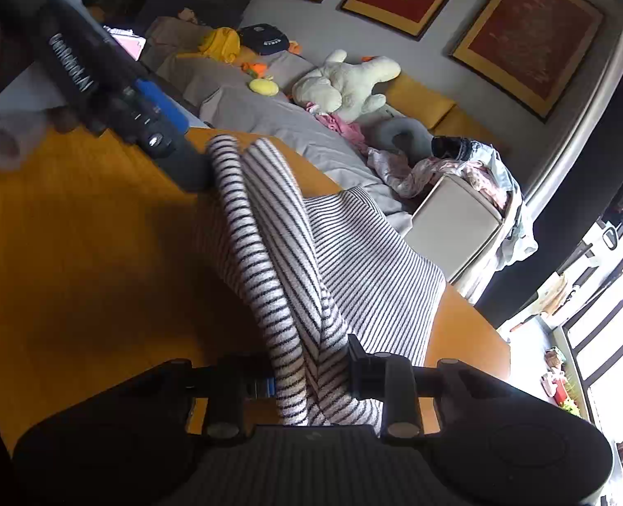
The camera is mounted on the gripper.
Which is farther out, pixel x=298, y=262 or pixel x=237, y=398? pixel x=298, y=262
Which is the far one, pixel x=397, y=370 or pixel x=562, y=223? pixel x=562, y=223
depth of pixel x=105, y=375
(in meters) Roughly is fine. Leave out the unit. 0.12
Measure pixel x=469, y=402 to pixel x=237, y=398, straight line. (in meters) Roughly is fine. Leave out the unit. 0.06
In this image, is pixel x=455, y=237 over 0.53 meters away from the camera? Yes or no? yes
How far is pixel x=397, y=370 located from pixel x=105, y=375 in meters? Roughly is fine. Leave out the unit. 0.14
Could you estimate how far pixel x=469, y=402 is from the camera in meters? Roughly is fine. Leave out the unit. 0.06
